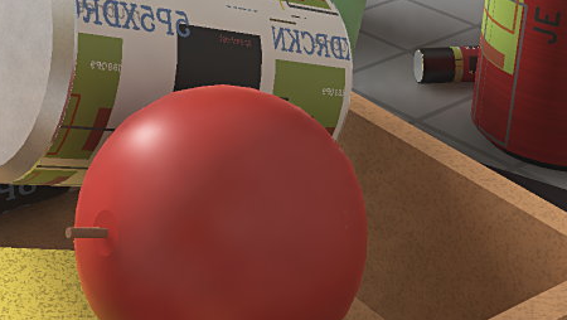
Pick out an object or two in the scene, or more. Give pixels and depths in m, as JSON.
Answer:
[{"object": "can", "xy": [117, 45], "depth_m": 0.292}]

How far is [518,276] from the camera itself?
13.04 inches

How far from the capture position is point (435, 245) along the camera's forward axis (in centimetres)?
35.8

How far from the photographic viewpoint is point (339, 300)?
269mm

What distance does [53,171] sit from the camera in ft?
0.99

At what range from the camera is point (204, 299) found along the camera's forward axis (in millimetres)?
253

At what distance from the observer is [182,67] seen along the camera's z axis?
0.31 meters

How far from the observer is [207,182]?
0.831ft

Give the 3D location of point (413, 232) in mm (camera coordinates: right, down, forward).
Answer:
(43, 24, 366)

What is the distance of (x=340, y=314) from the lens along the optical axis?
27.5 cm

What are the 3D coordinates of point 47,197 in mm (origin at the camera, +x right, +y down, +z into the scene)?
(-94, 15, 441)
